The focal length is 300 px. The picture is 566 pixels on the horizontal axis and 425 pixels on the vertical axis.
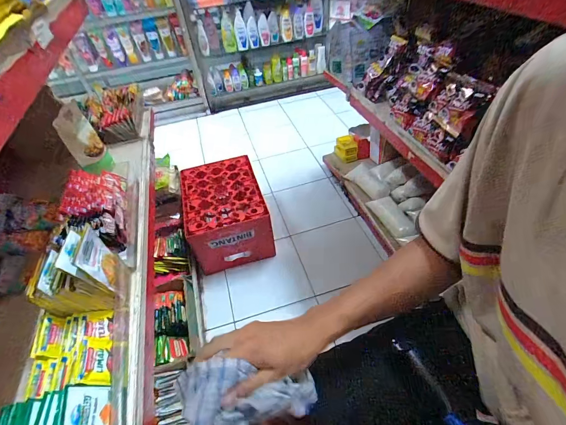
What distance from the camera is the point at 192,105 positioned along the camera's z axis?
76.54 inches

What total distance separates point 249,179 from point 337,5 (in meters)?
1.408

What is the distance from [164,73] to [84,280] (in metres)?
1.800

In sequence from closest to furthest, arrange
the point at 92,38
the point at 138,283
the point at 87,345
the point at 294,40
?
1. the point at 87,345
2. the point at 138,283
3. the point at 92,38
4. the point at 294,40

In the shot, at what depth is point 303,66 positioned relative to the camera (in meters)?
1.994

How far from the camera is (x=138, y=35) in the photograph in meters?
1.690

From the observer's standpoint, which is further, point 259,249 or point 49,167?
point 259,249

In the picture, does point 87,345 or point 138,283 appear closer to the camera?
point 87,345

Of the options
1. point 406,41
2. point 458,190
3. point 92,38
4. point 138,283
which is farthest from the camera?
point 92,38

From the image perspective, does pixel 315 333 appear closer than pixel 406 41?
Yes

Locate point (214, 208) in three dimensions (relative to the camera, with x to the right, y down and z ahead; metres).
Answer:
(-0.253, -0.016, 1.090)

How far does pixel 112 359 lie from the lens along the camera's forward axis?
459mm

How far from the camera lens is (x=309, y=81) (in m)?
2.086

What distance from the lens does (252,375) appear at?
0.323 meters

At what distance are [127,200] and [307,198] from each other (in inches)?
35.75

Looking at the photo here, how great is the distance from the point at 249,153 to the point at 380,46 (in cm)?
147.1

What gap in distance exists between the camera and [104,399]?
40.8 cm

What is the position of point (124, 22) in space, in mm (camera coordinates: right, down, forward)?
(-873, -1045, 1631)

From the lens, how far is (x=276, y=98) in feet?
6.664

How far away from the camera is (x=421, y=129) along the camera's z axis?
78.5cm

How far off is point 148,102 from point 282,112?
2.835ft

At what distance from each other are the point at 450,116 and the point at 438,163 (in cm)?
11.5

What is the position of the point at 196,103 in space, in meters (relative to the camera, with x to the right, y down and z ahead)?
(-0.569, -0.714, 1.948)
